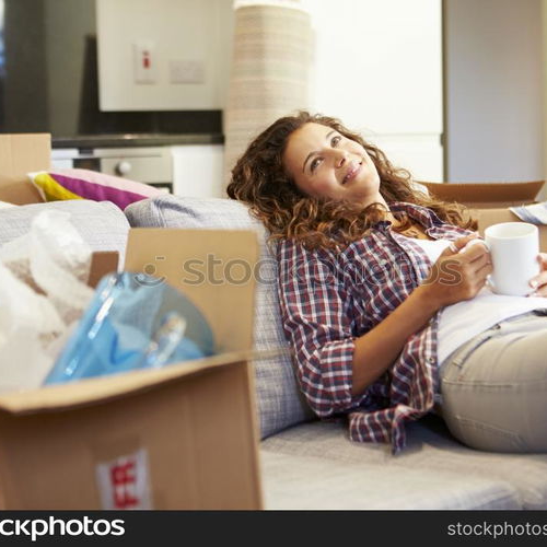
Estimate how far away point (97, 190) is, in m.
2.029
